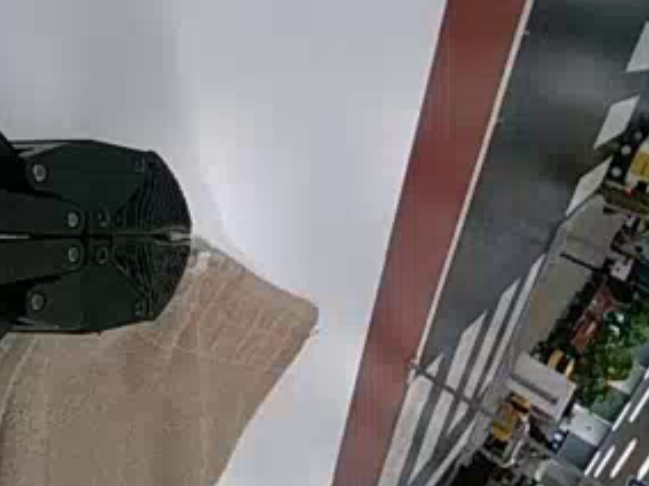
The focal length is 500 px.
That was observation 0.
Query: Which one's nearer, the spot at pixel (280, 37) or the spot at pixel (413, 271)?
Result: The spot at pixel (280, 37)
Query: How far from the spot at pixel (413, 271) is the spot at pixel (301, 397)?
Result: 2.50 metres
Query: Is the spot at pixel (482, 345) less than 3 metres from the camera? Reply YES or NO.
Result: NO
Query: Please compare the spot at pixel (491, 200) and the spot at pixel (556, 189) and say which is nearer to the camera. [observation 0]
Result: The spot at pixel (491, 200)
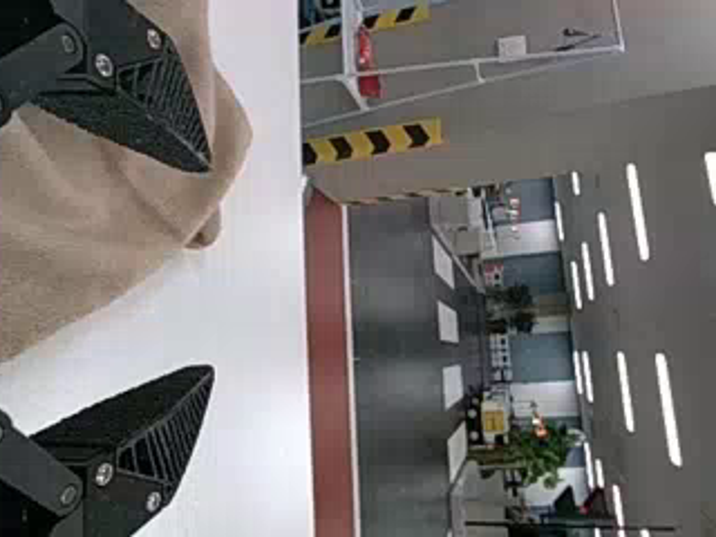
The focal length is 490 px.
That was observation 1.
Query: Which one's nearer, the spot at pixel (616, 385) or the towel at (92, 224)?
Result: The towel at (92, 224)
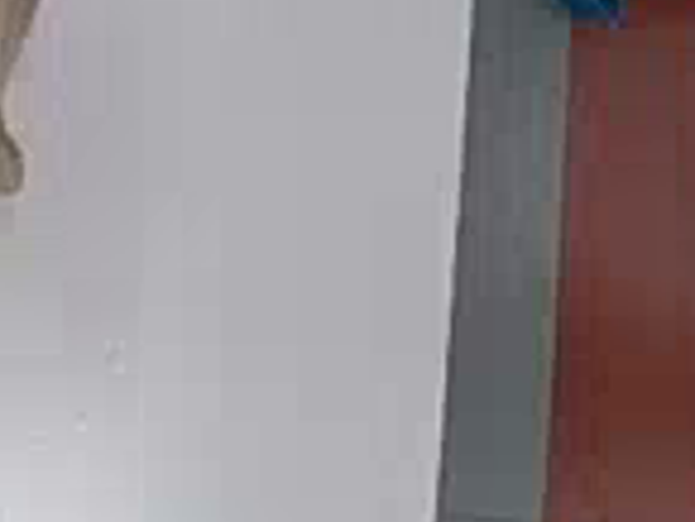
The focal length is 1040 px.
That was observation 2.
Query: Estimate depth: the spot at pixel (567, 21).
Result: 2.22 metres
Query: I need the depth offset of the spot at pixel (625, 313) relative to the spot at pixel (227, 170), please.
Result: 2.07 metres
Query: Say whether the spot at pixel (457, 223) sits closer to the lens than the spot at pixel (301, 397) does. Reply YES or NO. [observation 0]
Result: NO
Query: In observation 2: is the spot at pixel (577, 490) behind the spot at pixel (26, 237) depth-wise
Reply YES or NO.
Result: YES
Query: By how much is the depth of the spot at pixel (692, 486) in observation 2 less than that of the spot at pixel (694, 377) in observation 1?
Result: 1.86 metres
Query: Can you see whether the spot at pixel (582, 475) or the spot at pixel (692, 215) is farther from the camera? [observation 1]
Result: The spot at pixel (582, 475)
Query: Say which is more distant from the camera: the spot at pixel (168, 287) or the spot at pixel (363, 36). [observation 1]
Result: The spot at pixel (363, 36)
